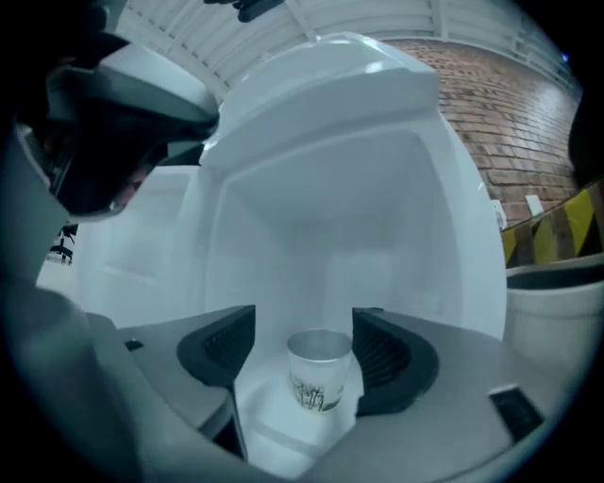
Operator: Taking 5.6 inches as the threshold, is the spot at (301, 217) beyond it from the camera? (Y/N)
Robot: Y
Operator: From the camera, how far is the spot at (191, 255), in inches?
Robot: 5.9 inches
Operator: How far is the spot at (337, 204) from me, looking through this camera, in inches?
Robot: 9.5 inches
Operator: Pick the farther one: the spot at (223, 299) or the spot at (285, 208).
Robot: the spot at (285, 208)
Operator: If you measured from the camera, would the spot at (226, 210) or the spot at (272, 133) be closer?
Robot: the spot at (272, 133)
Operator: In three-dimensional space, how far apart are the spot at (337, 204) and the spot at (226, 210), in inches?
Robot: 7.0 inches
